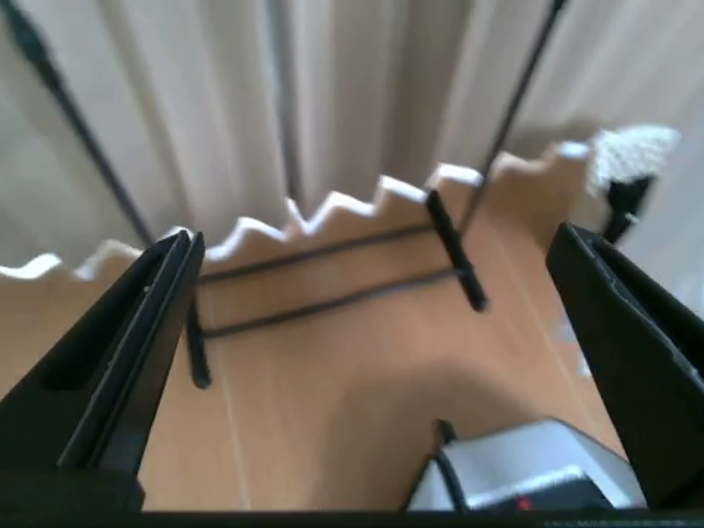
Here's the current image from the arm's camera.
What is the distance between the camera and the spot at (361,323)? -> 1.283 meters
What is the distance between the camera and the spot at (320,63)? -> 0.966 meters
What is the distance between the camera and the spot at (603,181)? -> 1.092 meters
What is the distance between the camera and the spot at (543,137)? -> 1.445 meters
